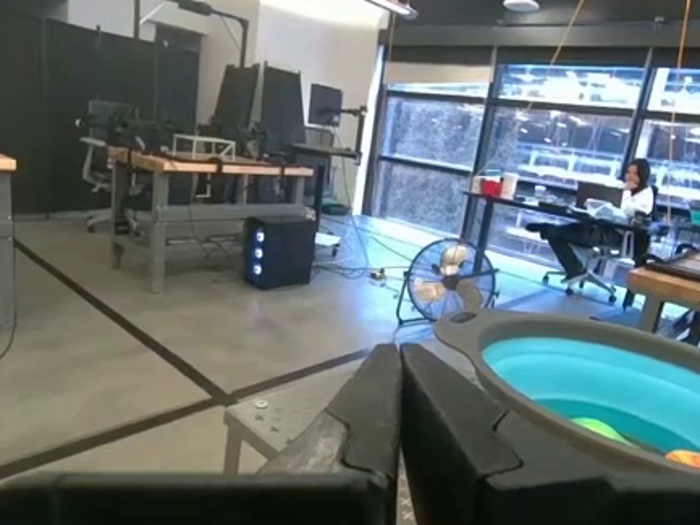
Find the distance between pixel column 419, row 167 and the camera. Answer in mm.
The distance between the lens and pixel column 419, row 167 is 5268mm.
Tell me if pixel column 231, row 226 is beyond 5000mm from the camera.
no
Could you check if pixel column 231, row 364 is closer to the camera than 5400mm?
yes
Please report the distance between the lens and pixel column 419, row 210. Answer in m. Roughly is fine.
Pixel column 419, row 210 has a depth from the camera of 5.29m.
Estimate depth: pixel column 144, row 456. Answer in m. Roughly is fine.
In camera coordinates, pixel column 144, row 456 has a depth of 1.83m.
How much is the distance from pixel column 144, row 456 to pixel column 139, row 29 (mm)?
The estimated distance from pixel column 139, row 29 to pixel column 144, row 456 is 3850mm.
